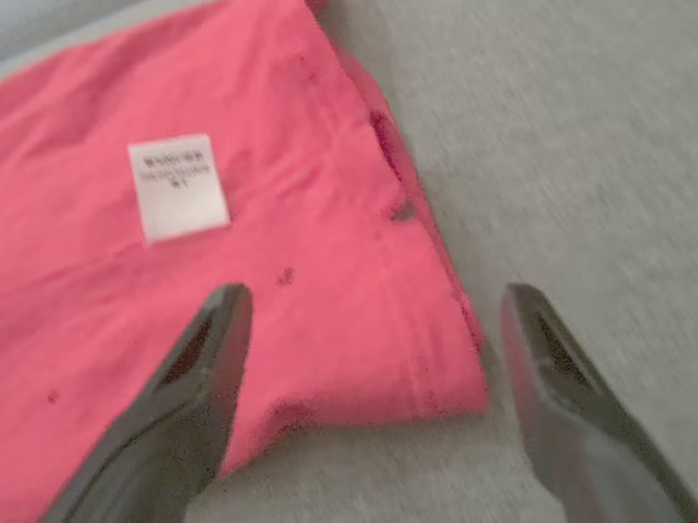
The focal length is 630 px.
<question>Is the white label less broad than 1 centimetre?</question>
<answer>No</answer>
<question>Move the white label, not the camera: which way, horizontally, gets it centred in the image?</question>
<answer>Right</answer>
